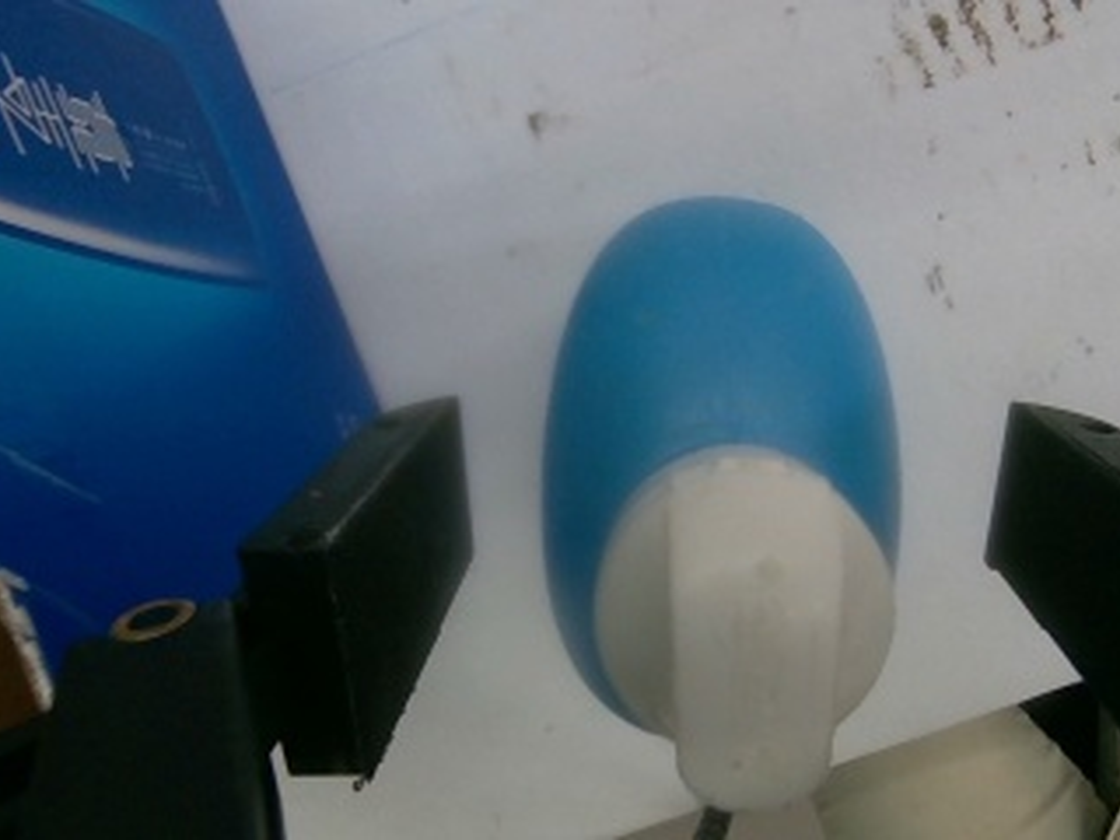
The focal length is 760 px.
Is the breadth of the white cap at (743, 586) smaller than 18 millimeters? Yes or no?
No.
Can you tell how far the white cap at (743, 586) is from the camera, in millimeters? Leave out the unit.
74
